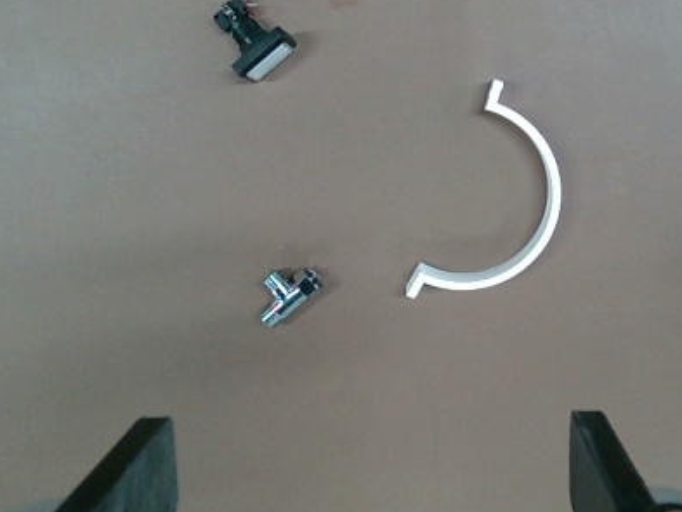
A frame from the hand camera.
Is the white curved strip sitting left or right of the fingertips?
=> right
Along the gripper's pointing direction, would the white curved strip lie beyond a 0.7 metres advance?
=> no
